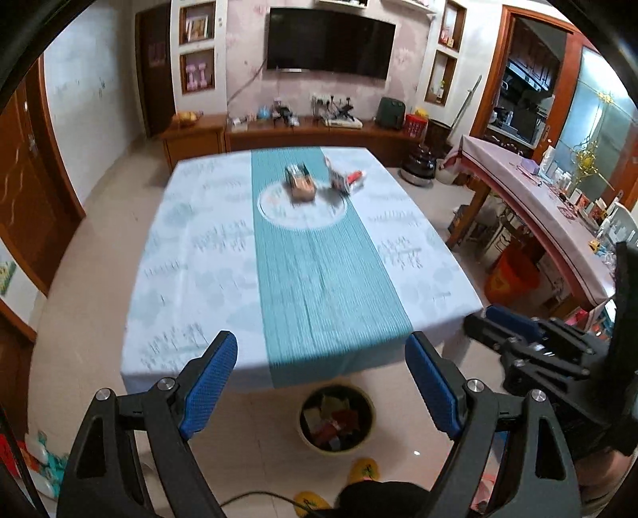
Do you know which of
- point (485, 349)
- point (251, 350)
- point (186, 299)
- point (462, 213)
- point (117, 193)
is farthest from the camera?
point (117, 193)

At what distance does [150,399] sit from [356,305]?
342mm

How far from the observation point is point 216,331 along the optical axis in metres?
0.329

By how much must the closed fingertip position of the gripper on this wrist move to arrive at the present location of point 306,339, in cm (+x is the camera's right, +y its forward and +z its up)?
(-1.6, 20.8, -6.4)

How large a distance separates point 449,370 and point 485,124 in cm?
256.7

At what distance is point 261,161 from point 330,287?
47.0cm

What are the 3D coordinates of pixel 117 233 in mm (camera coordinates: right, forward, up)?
(-1440, 1312, 261)

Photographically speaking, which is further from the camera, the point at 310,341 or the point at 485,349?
the point at 485,349

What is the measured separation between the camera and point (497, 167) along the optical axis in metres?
0.874

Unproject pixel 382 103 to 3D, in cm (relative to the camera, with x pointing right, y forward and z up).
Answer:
(59.2, 181.9, 151.7)

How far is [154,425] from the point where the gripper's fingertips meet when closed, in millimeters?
94

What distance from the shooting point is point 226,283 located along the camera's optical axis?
38.4 cm

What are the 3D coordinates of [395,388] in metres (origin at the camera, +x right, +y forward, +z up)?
(0.320, 0.890, -0.489)

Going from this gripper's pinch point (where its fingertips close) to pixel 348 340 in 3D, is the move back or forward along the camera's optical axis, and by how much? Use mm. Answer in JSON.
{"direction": "forward", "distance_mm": 213}

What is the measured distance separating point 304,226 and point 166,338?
0.329 metres

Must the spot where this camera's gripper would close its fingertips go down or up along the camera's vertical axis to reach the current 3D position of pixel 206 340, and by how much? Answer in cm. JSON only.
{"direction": "down", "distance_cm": 6.7}

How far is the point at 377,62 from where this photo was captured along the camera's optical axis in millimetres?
1548

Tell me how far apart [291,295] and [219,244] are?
177 mm

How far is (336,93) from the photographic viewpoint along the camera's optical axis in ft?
5.909

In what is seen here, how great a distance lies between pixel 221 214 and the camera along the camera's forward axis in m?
0.494

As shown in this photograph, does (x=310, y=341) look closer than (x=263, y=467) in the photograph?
Yes

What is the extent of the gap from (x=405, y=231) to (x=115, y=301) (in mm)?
1406

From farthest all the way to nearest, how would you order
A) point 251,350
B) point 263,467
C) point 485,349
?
point 485,349, point 263,467, point 251,350

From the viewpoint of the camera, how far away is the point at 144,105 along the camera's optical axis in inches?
83.73

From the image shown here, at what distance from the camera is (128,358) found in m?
0.275

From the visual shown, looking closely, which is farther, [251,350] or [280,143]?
[280,143]

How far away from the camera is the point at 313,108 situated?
6.121ft
